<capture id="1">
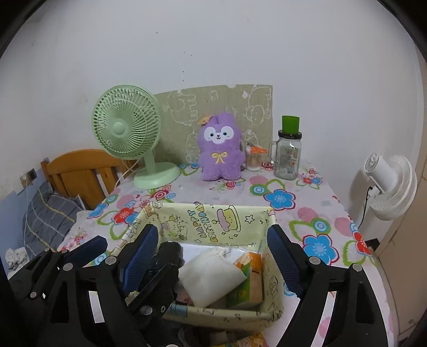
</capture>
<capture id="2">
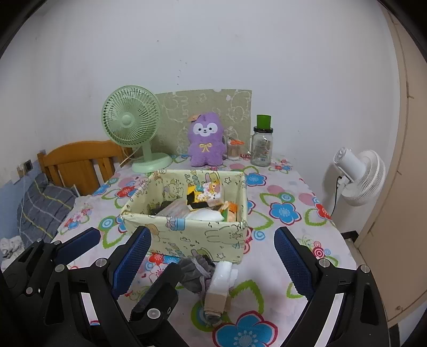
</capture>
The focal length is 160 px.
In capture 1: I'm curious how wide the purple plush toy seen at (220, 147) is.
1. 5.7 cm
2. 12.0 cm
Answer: 2.
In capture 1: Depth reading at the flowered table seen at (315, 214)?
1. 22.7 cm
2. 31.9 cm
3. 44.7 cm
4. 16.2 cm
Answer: 2.
